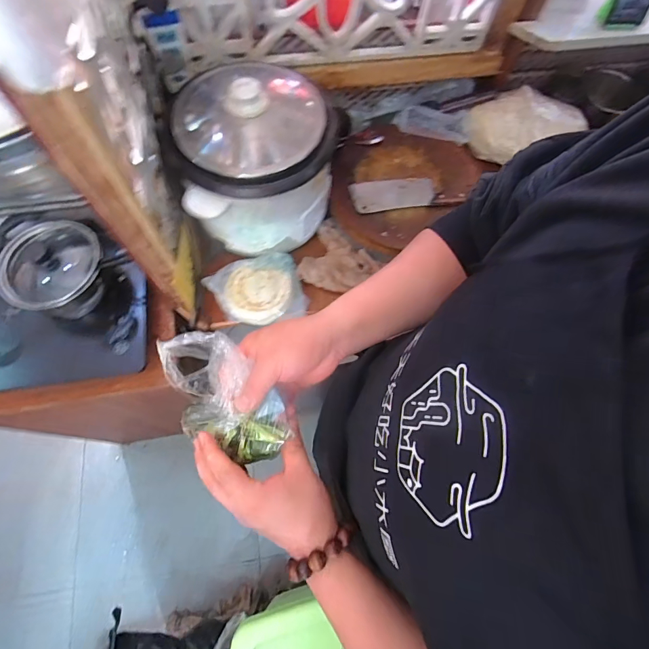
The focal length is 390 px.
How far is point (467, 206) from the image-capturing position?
444mm

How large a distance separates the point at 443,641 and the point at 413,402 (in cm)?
15.2

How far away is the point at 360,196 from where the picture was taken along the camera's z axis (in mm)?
750

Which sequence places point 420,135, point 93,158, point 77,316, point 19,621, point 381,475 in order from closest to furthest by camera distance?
point 381,475, point 93,158, point 77,316, point 420,135, point 19,621

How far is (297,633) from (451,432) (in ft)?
2.094

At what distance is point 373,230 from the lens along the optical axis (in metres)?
0.728

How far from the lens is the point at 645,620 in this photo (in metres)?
0.152

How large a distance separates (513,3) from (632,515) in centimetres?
87.0

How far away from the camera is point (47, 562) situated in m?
1.254

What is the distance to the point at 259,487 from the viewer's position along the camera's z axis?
382mm

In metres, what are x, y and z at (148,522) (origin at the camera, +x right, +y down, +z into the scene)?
(-0.580, 0.654, 1.293)

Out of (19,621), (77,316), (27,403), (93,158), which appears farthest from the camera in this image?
(19,621)

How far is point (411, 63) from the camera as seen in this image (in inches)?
30.51

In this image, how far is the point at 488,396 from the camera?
0.804ft

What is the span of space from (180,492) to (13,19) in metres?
1.410

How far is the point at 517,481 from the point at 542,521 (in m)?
0.023

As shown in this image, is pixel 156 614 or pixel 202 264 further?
pixel 156 614

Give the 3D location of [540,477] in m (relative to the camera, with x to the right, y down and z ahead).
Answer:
(0.113, 0.080, 0.204)

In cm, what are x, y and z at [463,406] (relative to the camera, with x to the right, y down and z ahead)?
(9.3, 5.5, 26.1)

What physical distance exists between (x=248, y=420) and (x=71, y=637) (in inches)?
51.84

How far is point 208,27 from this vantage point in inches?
25.79

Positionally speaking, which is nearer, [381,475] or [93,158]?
[381,475]

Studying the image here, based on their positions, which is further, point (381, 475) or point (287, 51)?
point (287, 51)
